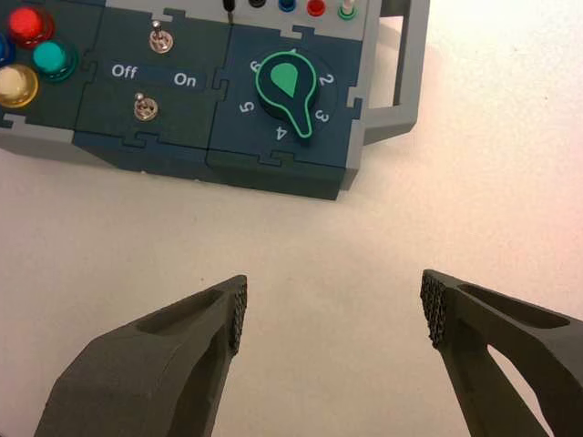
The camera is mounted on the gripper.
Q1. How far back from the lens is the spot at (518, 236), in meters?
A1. It's 0.347 meters away.

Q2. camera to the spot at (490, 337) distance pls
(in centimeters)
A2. Estimated at 9.4 centimeters.

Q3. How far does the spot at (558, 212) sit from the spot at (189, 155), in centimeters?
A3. Looks like 33.2 centimeters.

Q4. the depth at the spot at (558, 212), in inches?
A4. 13.7 inches.

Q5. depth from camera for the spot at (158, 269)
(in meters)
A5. Close to 0.359 meters.

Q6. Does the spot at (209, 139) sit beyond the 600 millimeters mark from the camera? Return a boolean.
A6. false

